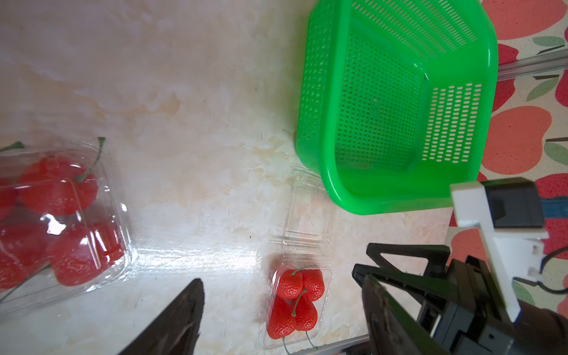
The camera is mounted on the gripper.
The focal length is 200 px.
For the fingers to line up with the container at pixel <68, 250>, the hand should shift 5.6 inches left.
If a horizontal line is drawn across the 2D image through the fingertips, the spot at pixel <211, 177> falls above it.
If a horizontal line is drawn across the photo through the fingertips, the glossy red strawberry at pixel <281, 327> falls below it.
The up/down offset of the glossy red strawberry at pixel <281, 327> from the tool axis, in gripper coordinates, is 7.3 inches down.
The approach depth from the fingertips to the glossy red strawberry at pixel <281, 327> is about 3.1 inches.
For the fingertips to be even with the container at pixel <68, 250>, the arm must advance 1.4 inches.
